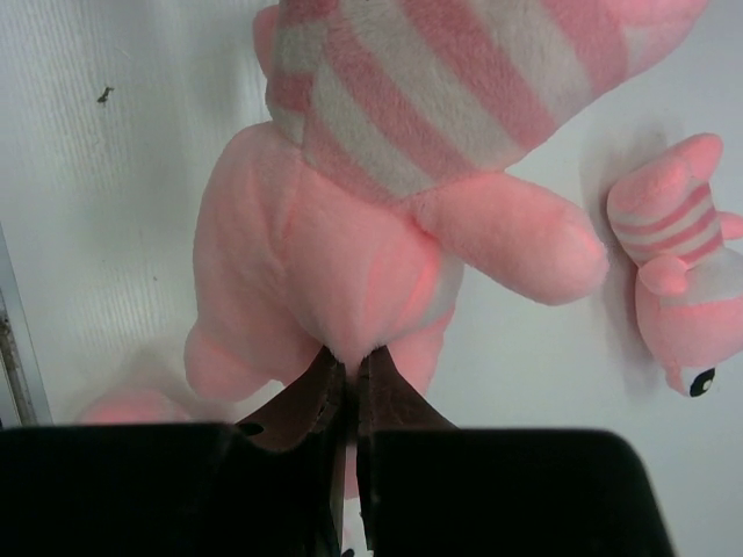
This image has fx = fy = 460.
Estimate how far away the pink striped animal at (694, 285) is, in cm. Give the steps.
True size ≈ 16.4 cm
Edges: (659, 158), (716, 365)
Size in pixels = √((716 - 659)² + (365 - 158)²) = 215 px
Depth = focal length · true size / size in pixels = 460 · 16.4 / 215 = 35.1 cm
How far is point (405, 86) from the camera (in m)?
0.100
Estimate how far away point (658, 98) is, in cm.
38.8
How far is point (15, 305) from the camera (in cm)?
28.0
